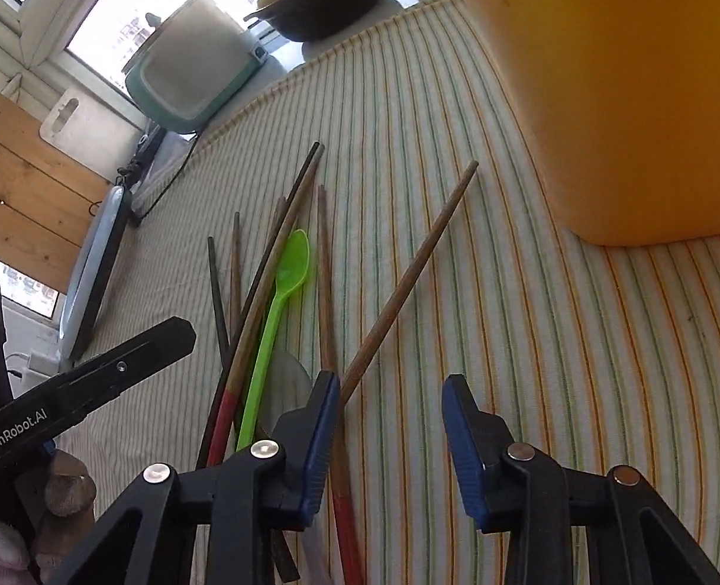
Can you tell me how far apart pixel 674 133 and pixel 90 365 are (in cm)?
20.6

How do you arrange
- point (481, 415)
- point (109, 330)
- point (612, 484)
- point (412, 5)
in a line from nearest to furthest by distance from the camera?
1. point (612, 484)
2. point (481, 415)
3. point (412, 5)
4. point (109, 330)

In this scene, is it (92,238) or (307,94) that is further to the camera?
(92,238)

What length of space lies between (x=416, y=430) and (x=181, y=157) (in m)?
0.450

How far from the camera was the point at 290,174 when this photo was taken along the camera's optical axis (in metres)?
0.250

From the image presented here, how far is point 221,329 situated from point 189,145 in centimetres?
34.4

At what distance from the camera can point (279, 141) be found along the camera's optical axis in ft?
0.918

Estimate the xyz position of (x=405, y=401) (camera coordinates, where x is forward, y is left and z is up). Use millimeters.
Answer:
(143, -18, -45)

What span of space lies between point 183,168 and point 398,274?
1.084 feet

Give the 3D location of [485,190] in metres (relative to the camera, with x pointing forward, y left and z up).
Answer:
(0.159, -0.059, 0.048)

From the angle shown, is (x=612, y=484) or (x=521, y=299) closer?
(x=612, y=484)

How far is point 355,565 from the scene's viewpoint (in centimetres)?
12.1

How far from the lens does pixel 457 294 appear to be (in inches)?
5.84

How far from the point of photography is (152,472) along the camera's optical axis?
6.6cm

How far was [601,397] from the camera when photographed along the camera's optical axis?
10.2cm

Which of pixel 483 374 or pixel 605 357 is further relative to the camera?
pixel 483 374

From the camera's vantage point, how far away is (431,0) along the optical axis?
25.7 centimetres

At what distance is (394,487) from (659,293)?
128 millimetres

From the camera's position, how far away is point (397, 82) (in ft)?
0.755

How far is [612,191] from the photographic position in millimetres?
88

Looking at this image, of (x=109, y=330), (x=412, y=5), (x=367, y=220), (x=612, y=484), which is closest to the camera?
(x=612, y=484)

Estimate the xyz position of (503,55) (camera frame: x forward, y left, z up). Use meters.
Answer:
(0.070, -0.034, 0.058)

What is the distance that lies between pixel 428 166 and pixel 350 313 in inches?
3.46
